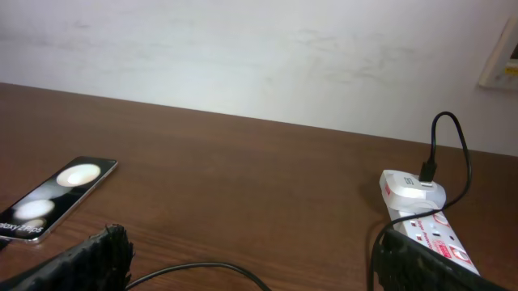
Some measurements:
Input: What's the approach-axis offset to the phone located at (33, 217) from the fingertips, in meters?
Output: Around 0.175 meters forward.
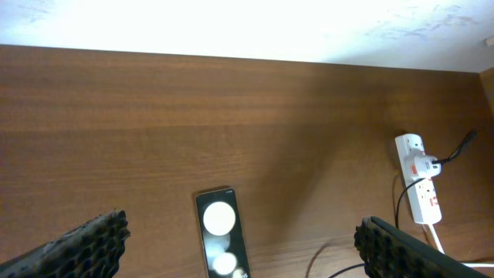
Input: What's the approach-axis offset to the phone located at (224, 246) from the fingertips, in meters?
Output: Around 0.231 meters forward.
